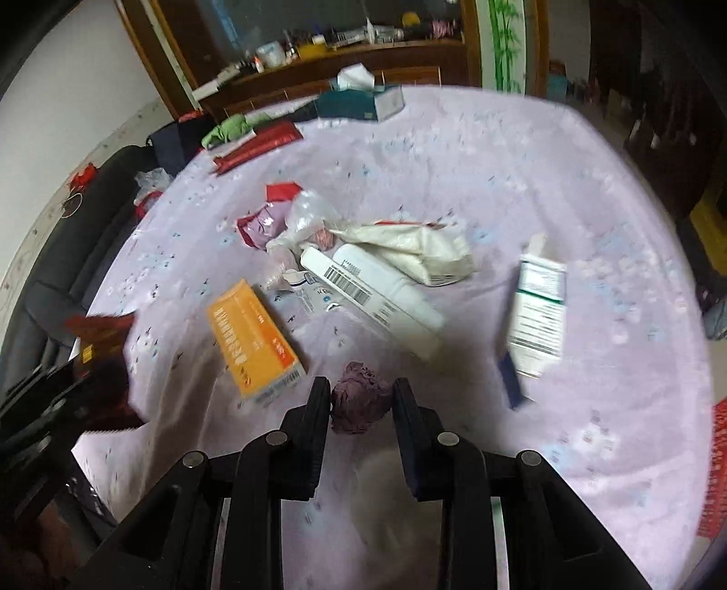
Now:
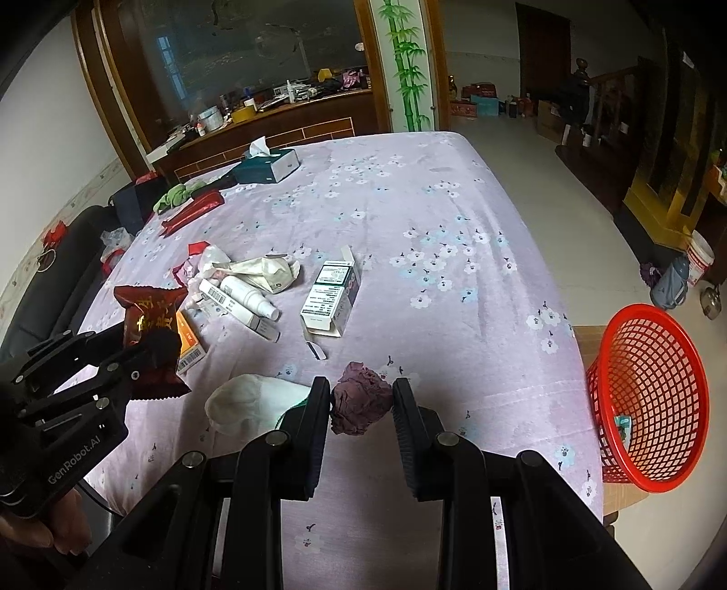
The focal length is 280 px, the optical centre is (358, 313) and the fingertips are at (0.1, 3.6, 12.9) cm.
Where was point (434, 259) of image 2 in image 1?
[619, 276]
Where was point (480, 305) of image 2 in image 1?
[669, 349]
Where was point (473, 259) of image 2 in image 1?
[649, 284]
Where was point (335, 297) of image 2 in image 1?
[556, 323]
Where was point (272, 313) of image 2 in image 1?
[443, 325]
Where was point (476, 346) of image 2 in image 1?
[666, 403]
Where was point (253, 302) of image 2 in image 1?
[406, 301]
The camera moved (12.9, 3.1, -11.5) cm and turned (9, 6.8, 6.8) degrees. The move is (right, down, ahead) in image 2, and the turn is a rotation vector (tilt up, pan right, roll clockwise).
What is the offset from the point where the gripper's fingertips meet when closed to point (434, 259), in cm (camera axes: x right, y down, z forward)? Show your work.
In image 1: (619, 276)
Lens distortion: too large to triangulate
Depth ≈ 32.3 cm
Right of the camera ≈ 9.1 cm
Down from the camera ≈ -6.4 cm
From the fingertips = (right, down, depth) - fingertips = (9.1, -6.4, 32.3) - (0.1, 3.6, 12.9) = (9.0, -10.0, 19.4) cm
Between the fingers? no
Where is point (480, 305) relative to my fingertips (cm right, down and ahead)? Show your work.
In image 1: (669, 349)
Lens distortion: too large to triangulate
Depth ≈ 27.0 cm
Right of the camera ≈ 12.7 cm
Down from the camera ≈ -0.8 cm
From the fingertips = (right, down, depth) - fingertips = (12.7, -0.8, 27.0) - (0.1, 3.6, 12.9) = (12.6, -4.4, 14.1) cm
Between the fingers? no
